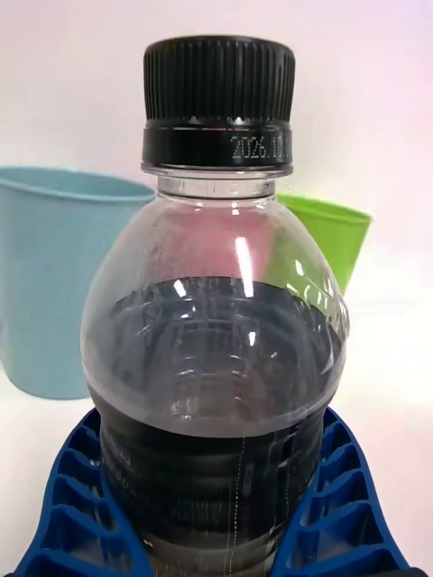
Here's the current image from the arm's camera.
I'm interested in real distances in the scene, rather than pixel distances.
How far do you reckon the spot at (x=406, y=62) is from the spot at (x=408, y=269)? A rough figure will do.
0.42 metres.

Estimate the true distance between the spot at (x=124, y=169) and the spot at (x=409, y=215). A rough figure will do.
0.59 metres.

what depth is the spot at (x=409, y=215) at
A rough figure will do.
0.73 metres.

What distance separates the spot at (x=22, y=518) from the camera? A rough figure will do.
0.27 metres.

